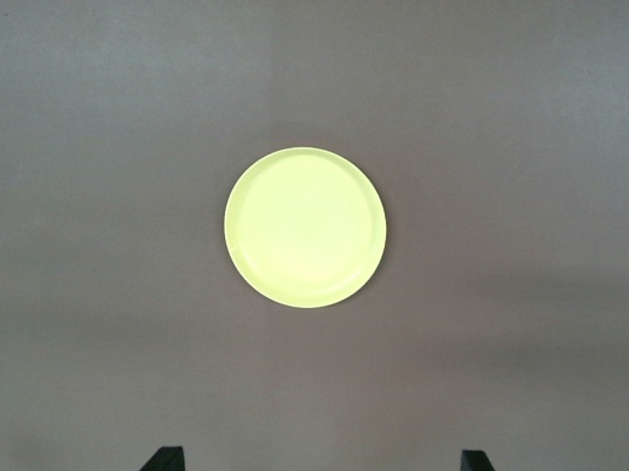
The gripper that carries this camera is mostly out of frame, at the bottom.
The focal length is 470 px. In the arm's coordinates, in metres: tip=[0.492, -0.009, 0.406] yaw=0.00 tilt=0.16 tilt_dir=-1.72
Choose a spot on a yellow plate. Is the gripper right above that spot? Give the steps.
Yellow plate: pixel (305, 216)
Where the gripper would land: (353, 249)
Error right in the image ≈ -0.055 m
Error up in the image ≈ 0.040 m
Image right, in the arm's axes = (cos(yaw), sin(yaw)) = (cos(0.00), sin(0.00)) = (1.000, 0.000)
Image up, in the arm's axes = (-sin(yaw), cos(yaw)) = (0.000, 1.000)
Move = error right × image right + error up × image up = -0.055 × (1.000, 0.000) + 0.040 × (0.000, 1.000) = (-0.055, 0.040) m
Target = tip + move = (0.492, -0.009) + (-0.055, 0.040) = (0.437, 0.031) m
Distance to move = √((-0.055)² + 0.040²) = 0.068 m
Lined up (within 0.02 m)? 0.068 ≥ 0.02, so no
